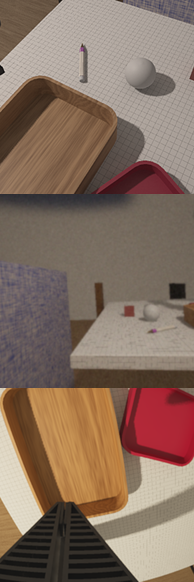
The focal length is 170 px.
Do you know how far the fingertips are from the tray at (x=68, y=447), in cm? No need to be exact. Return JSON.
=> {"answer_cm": 21}
